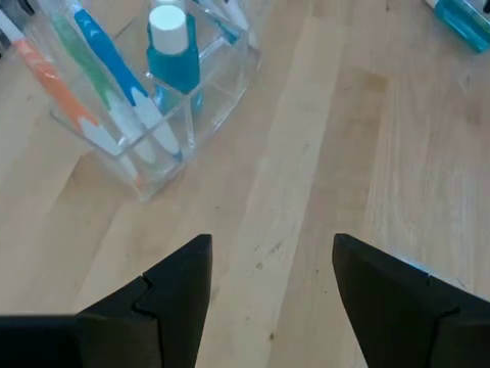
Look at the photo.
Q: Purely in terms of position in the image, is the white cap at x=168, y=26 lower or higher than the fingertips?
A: higher
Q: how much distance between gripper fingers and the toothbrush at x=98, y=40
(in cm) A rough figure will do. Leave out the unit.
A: 16
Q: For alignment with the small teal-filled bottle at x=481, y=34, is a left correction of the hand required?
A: no
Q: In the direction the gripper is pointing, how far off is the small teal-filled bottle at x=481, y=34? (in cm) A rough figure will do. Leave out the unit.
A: 27
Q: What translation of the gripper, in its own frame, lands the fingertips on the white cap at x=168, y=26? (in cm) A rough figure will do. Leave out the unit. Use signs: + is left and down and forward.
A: (5, -8, 13)
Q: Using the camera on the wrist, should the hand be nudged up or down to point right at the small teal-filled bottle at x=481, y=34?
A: up
